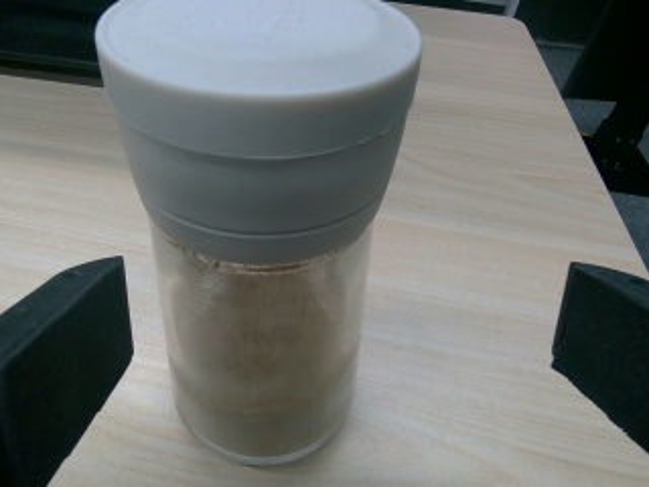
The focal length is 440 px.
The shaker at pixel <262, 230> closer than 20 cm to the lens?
Yes
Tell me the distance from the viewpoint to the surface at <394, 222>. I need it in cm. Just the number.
31.8
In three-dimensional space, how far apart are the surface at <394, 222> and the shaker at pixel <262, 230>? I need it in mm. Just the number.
221
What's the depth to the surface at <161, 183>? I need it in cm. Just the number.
10.4
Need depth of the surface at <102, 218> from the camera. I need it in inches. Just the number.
11.5
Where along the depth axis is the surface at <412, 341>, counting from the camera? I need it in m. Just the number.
0.245
